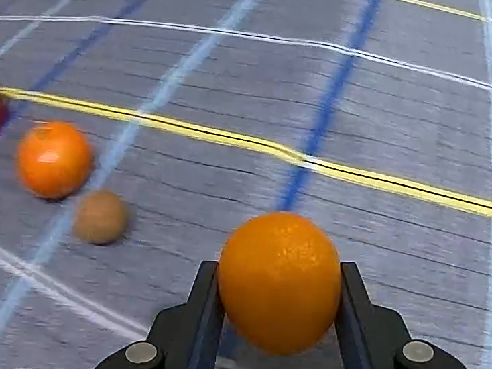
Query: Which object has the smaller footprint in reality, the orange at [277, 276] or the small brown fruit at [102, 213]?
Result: The small brown fruit
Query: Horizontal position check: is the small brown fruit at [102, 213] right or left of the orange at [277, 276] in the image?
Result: Left
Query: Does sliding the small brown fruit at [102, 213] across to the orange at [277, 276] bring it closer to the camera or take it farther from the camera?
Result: Closer
